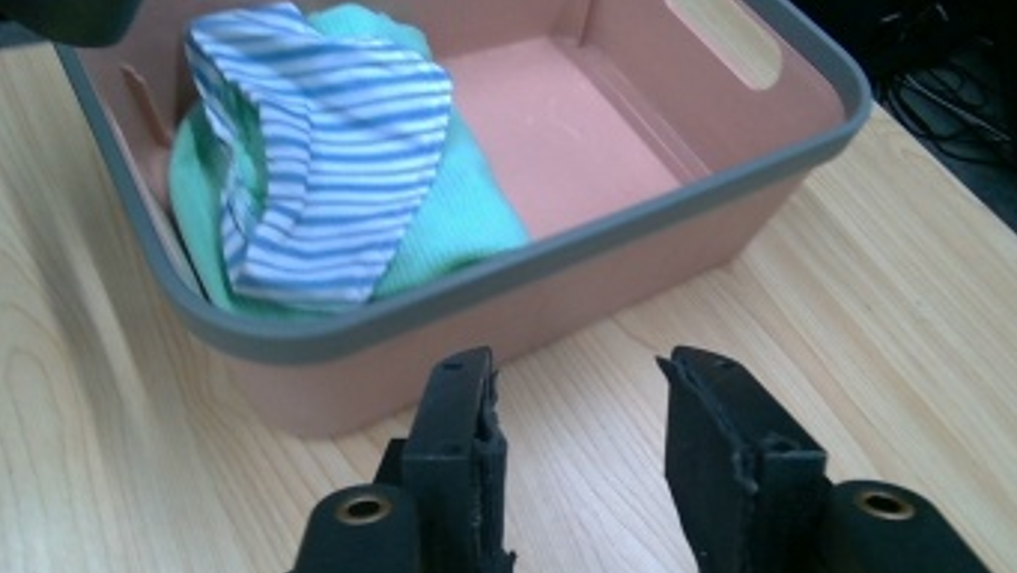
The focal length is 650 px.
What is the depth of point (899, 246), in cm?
34.8
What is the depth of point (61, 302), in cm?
25.0
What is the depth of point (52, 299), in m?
0.25
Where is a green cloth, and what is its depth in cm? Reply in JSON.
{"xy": [469, 228], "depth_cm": 26.3}
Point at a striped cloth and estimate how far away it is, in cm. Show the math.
Location: (329, 108)
Edges: (229, 170), (446, 130)
Size in pixels = sqrt((446 - 229)^2 + (170 - 130)^2) = 221 px
Real size ≈ 9.0 cm
Distance from the camera = focal length * real size / size in pixels = 650 * 9.0 / 221 = 26.5 cm
